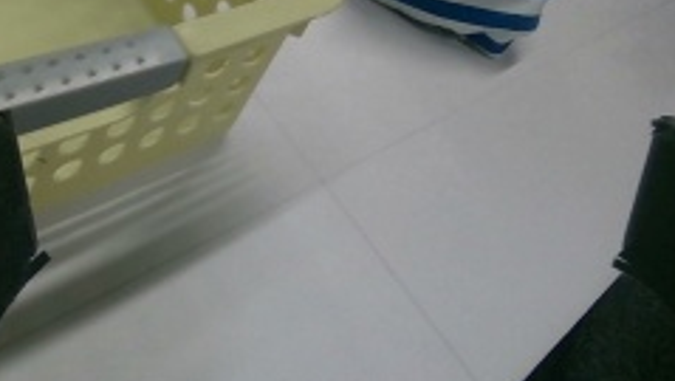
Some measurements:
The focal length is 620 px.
- Of the surface at (447, 38) and the surface at (241, 379), is the latter farther from the camera?
- No
- Tell me whether the surface at (252, 128) is closer to the camera than the surface at (49, 131).
- No
- Range to the surface at (340, 218)? Answer in a sentence.
- The depth of the surface at (340, 218) is 0.243 m.
- Depth ordering question: the surface at (331, 263) in front of the surface at (509, 108) relative to the camera?
- Yes
- How far is the surface at (241, 379) from the surface at (49, 131)? Answer in a sentence.
- As the crow flies, the surface at (241, 379) to the surface at (49, 131) is 0.095 m.
- Distance of the surface at (447, 38) relative to the surface at (340, 218)? Answer in a sentence.
- Going straight from the surface at (340, 218) to the surface at (447, 38) covers 0.151 m.
- So how far is the surface at (331, 263) from the surface at (252, 128)? Answer in a sentence.
- The direct distance between the surface at (331, 263) and the surface at (252, 128) works out to 0.064 m.
